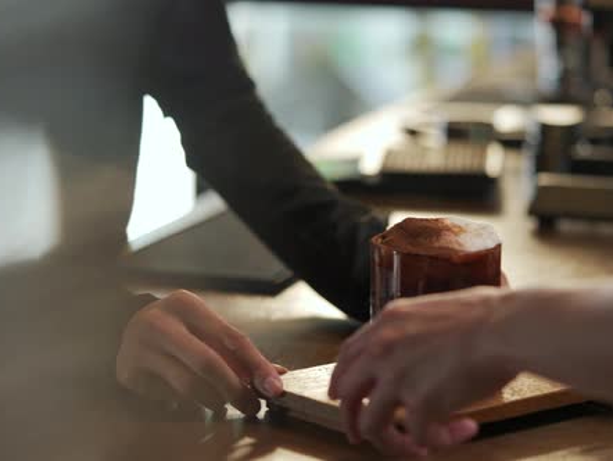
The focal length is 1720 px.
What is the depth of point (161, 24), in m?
1.343
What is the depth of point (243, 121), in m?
1.309
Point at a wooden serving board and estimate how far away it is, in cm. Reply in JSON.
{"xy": [486, 411], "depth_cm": 101.7}
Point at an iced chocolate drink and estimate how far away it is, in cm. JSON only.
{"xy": [432, 258], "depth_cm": 104.0}
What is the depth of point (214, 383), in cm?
104.4
